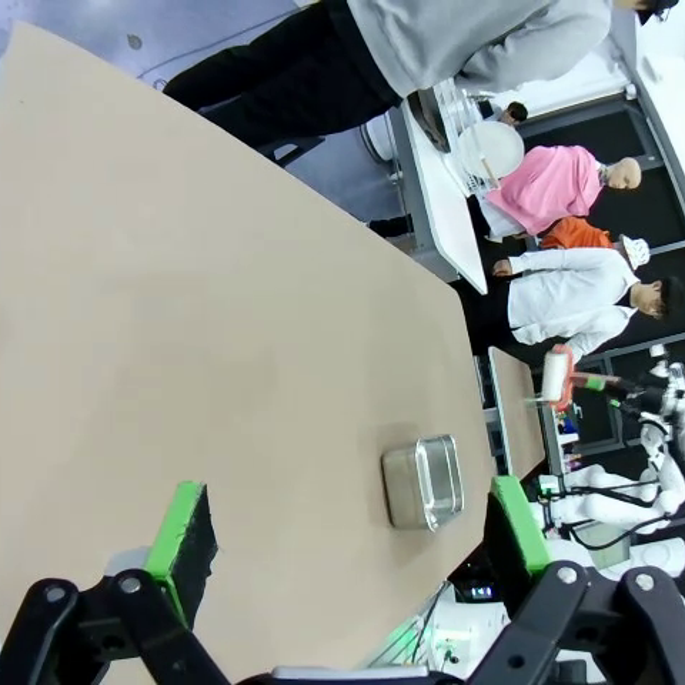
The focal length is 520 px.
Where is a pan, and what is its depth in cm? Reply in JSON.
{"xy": [425, 484], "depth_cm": 66.4}
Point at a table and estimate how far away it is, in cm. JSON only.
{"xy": [174, 286], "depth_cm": 40.9}
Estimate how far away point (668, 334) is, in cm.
384.9
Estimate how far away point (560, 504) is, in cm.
204.4
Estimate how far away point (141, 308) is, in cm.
37.3
